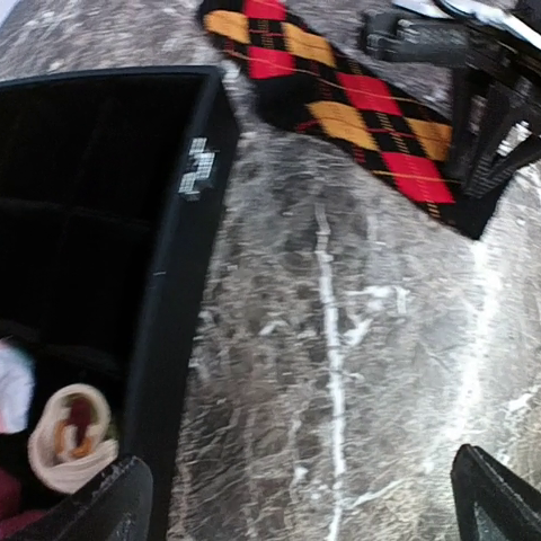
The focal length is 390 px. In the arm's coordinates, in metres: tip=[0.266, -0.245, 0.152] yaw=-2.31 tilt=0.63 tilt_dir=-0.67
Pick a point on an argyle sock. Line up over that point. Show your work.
Argyle sock: pixel (315, 90)
Going straight down, the gripper lands at: (313, 408)
Error right in the image ≈ 0.007 m
Error up in the image ≈ 0.221 m
Image right, in the arm's axes = (cos(yaw), sin(yaw)) = (cos(-2.31), sin(-2.31)) = (-0.674, -0.739)
Image up, in the arm's axes = (-sin(yaw), cos(yaw)) = (0.739, -0.674)
Move = error right × image right + error up × image up = 0.007 × (-0.674, -0.739) + 0.221 × (0.739, -0.674) = (0.159, -0.154) m
Goal = tip + move = (0.266, -0.245) + (0.159, -0.154) = (0.425, -0.399) m
Distance to move = √(0.159² + (-0.154)²) = 0.221 m
Lined up to begin with (within 0.02 m)? 0.221 ≥ 0.02, so no
